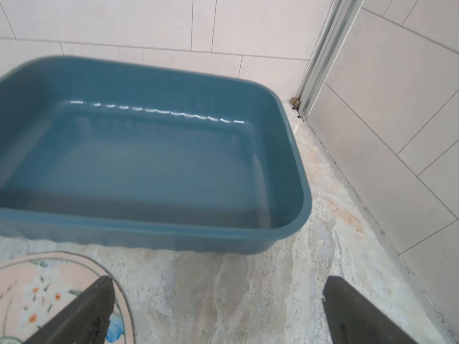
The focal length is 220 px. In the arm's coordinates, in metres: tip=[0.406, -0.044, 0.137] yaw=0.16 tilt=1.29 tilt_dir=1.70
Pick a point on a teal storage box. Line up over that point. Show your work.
Teal storage box: at (132, 157)
Spot straight below the gripper: (203, 343)
Error right in the picture ≈ -0.110 m
Error up in the picture ≈ 0.184 m
Picture right, in the arm's axes = (cos(yaw), sin(yaw)) = (cos(0.16), sin(0.16)) = (0.987, 0.159)
Picture up, in the arm's axes = (-sin(yaw), cos(yaw)) = (-0.159, 0.987)
Move = error right × picture right + error up × picture up = -0.110 × (0.987, 0.159) + 0.184 × (-0.159, 0.987) = (-0.138, 0.164) m
New position = tip + move = (0.406, -0.044) + (-0.138, 0.164) = (0.268, 0.120) m
Distance to move = √((-0.138)² + 0.164²) = 0.214 m
Lined up already (within 0.02 m)? 0.214 ≥ 0.02, so no
